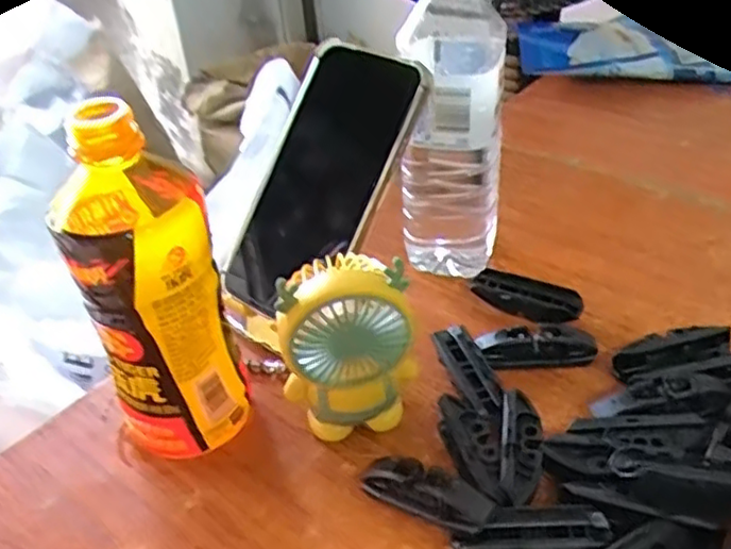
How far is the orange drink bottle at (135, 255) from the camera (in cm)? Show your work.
Edge pixels: (80, 101), (218, 448)
True span ≈ 19.3 cm
Apparent span = sqrt((218 - 80)^2 + (448 - 101)^2) = 373 px
Focal length ≈ 710 px
Distance from the camera = focal length * true span / apparent span = 710 * 19.3 / 373 = 36.7 cm
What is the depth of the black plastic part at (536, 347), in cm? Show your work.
Edge pixels: (477, 347), (596, 343)
True span ≈ 7.2 cm
Apparent span = sqrt((596 - 477)^2 + (347 - 343)^2) = 119 px
Distance from the camera = focal length * true span / apparent span = 710 * 7.2 / 119 = 43.0 cm
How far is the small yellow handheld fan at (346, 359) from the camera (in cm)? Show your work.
Edge pixels: (340, 253), (340, 441)
True span ≈ 9.9 cm
Apparent span = 441 - 253 = 188 px
Distance from the camera = focal length * true span / apparent span = 710 * 9.9 / 188 = 37.4 cm
